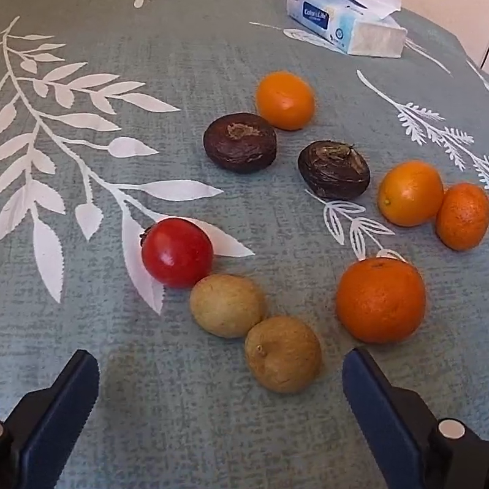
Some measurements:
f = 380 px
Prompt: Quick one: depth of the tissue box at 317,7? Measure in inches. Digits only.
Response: 13.7

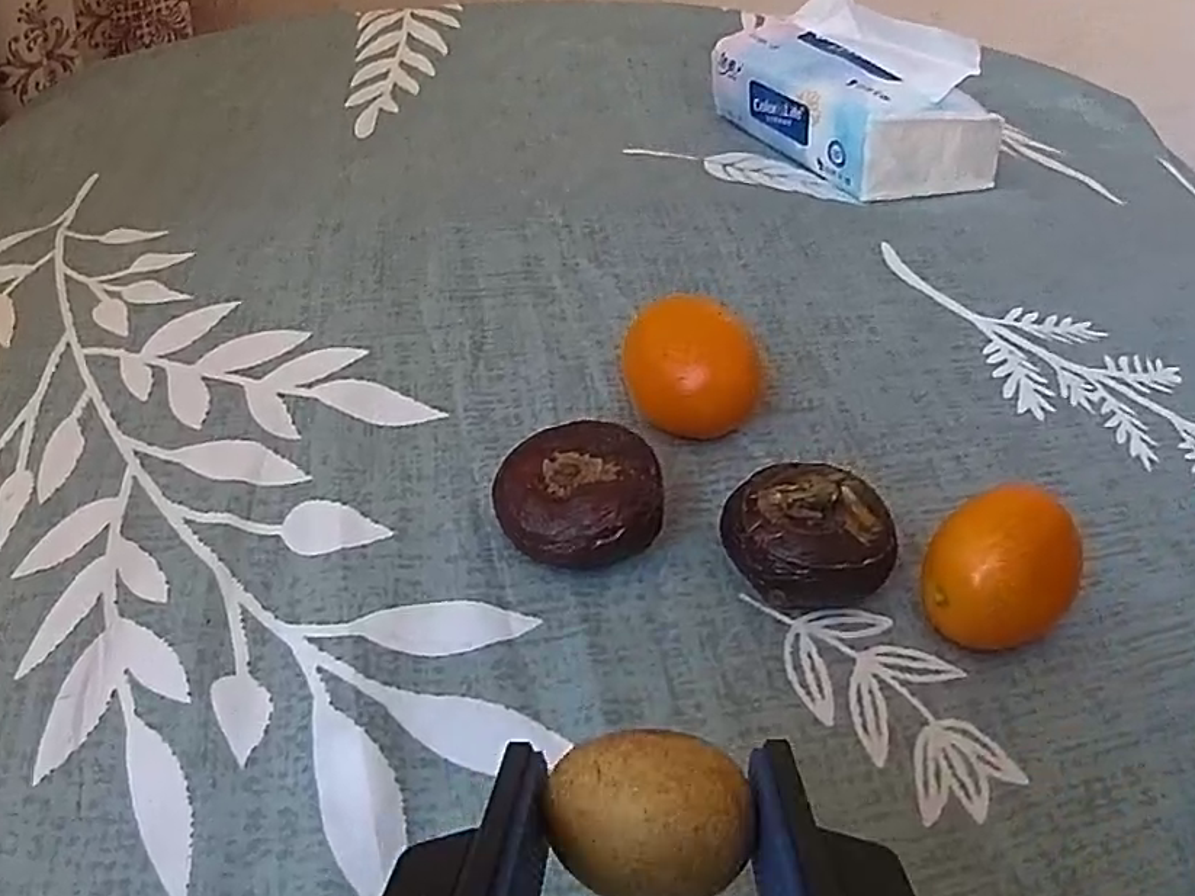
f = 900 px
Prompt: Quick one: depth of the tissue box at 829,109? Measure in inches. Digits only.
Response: 14.1

